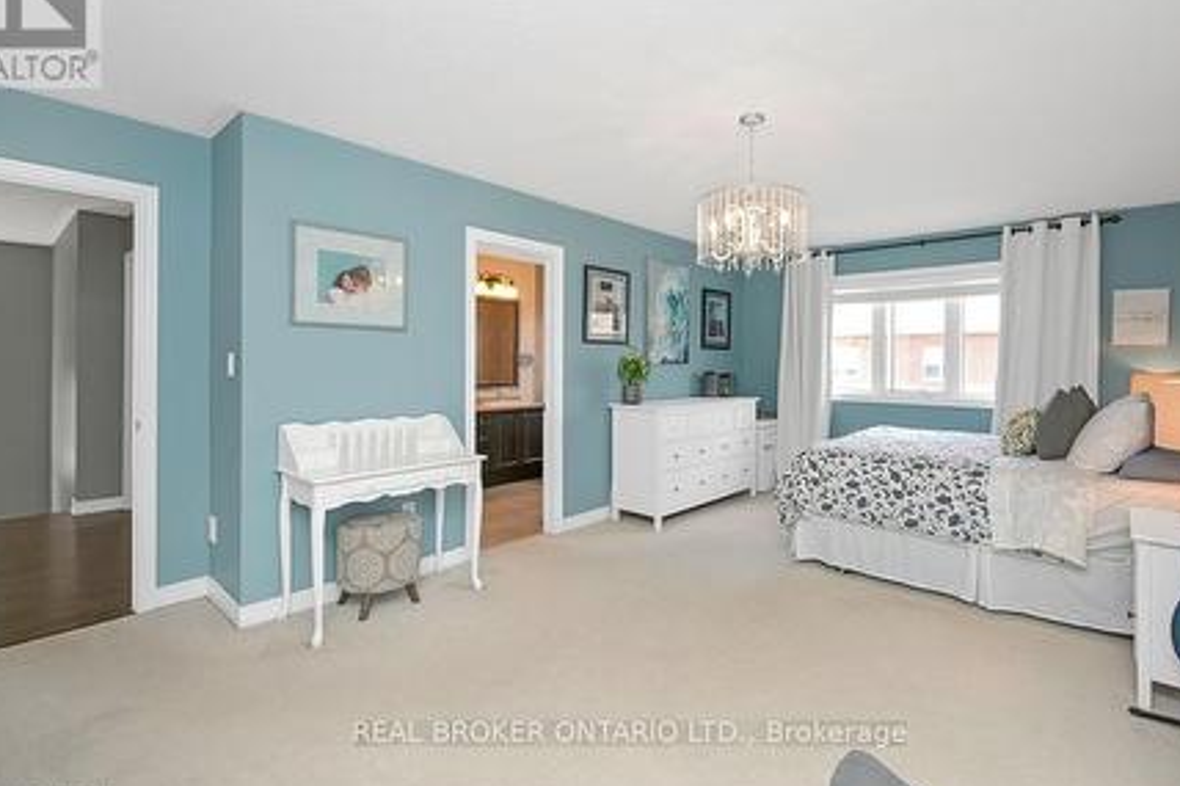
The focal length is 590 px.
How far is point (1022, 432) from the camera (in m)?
3.51
